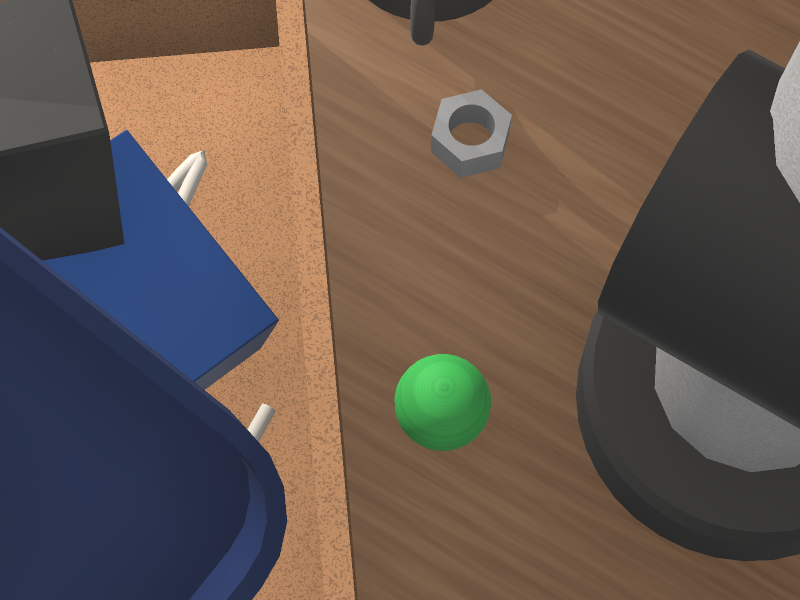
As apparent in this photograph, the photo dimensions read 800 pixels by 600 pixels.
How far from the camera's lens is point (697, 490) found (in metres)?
0.677

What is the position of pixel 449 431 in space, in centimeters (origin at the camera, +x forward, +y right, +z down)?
(69.0, 2.0, 5.3)

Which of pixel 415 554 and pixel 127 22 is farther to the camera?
pixel 127 22

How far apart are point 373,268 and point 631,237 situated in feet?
0.700

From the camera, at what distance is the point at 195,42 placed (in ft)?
2.554

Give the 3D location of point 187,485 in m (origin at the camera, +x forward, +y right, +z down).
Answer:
(0.612, -0.076, 0.066)

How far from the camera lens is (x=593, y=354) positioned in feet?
2.292

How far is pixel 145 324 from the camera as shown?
0.678m

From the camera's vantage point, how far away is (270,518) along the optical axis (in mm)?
574

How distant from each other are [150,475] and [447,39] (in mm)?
283

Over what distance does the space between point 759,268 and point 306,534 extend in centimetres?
24.6

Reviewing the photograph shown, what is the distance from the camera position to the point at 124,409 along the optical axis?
1.985ft

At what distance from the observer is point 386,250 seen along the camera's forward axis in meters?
0.754

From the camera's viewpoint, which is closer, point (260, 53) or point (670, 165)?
point (670, 165)

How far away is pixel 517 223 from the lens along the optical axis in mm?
759

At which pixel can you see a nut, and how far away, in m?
(470,112), 0.769 m

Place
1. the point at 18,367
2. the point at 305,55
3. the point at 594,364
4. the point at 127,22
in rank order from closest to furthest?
the point at 305,55, the point at 18,367, the point at 594,364, the point at 127,22

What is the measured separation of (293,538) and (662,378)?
0.536 ft
